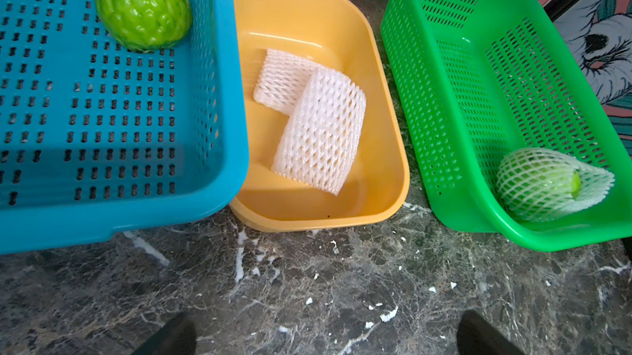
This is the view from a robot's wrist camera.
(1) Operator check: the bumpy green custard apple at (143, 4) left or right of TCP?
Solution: Left.
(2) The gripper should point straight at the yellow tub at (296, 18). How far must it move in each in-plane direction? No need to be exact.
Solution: 31 millimeters to the left, 94 millimeters up.
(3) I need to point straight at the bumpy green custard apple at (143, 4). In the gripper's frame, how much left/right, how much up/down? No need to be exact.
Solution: 144 millimeters to the left, 102 millimeters up.
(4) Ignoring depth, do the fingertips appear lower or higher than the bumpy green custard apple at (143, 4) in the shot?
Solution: Lower.
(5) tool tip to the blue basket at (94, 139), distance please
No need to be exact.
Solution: About 236 millimeters.
